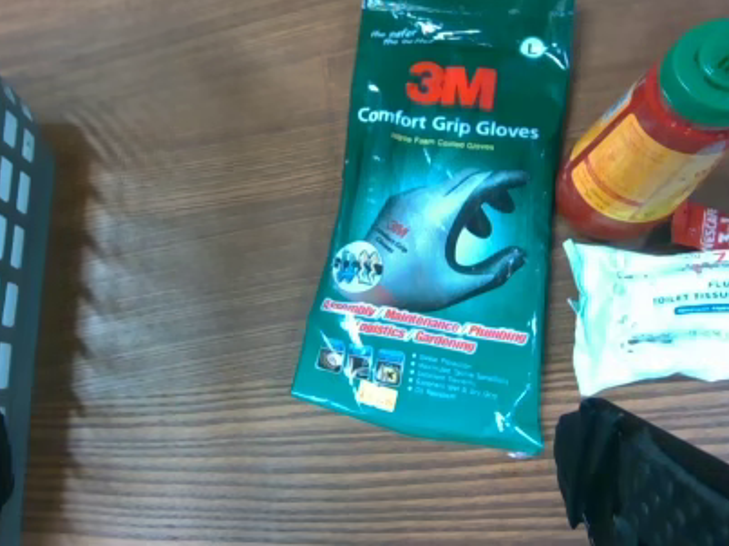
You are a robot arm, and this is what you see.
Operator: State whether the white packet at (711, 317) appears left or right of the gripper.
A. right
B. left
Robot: A
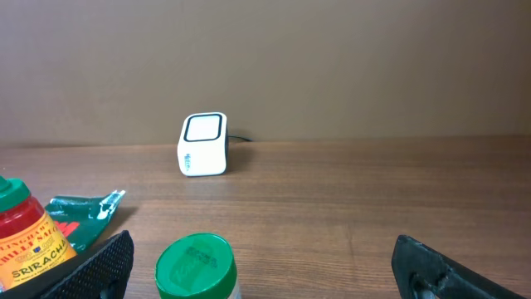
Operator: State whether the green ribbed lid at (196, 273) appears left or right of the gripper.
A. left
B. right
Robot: A
